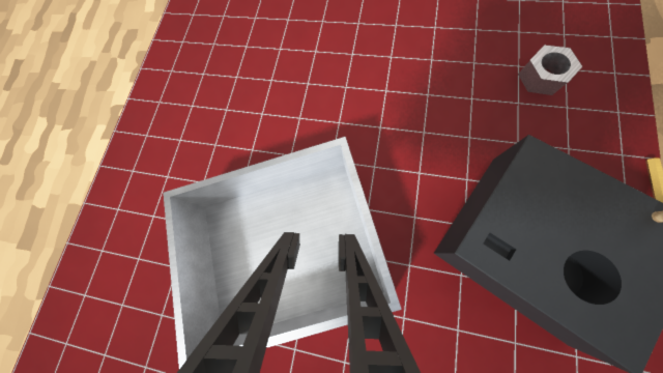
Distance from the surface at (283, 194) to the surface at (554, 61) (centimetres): 20.0
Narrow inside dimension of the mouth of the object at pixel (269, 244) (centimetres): 8.2
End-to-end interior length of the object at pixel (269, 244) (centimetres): 9.8
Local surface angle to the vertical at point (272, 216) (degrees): 90
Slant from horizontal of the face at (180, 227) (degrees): 90
